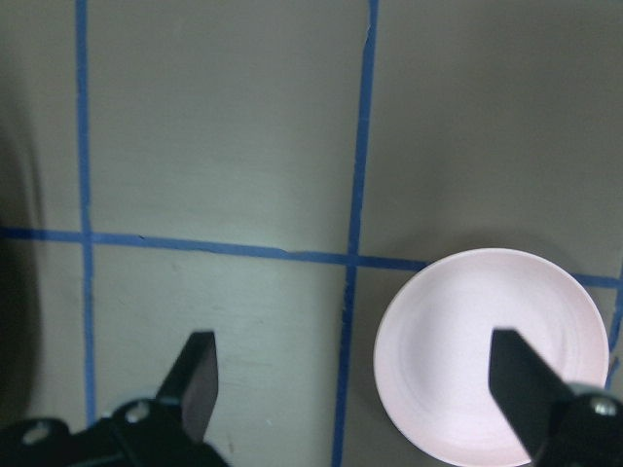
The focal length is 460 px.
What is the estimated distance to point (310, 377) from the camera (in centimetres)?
42.0

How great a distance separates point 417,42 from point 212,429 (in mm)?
392

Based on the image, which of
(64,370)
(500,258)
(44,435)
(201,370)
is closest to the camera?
(44,435)

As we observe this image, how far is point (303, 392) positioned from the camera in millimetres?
423

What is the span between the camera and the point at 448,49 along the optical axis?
1.217 ft

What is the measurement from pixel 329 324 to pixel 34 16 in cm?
36.2

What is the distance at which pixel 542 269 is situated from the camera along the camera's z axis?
1.228 feet

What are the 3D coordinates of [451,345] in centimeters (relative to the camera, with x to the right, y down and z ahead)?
(11.7, 10.2, 40.6)

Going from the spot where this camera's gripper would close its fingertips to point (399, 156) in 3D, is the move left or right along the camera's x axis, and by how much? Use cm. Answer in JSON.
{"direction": "right", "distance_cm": 5.6}

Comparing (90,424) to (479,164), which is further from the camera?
(90,424)

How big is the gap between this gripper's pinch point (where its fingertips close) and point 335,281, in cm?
24.6

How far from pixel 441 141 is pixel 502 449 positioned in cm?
28.0

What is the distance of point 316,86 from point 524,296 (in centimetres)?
25.3

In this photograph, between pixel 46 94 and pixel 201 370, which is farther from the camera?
pixel 46 94

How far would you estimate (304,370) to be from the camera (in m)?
0.419

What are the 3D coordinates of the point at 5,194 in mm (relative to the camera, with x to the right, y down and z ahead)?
(-278, -33, 401)

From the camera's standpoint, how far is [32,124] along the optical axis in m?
0.390

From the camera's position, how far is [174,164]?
0.393 m

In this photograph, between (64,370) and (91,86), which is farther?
(64,370)

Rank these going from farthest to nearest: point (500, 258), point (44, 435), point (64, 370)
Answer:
point (64, 370), point (500, 258), point (44, 435)

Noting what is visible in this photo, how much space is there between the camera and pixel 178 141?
15.34 inches

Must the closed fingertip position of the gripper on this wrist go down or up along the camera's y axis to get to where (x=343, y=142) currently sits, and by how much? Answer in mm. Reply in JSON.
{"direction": "up", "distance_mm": 114}

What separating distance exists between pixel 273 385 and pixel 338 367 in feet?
0.208

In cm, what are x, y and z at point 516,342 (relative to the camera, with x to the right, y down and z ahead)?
(5.7, 3.2, 13.1)

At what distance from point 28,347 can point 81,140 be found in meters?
0.201

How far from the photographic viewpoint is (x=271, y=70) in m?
0.378

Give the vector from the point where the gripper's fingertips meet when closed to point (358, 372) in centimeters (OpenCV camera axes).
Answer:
(2.5, 9.0, 25.9)
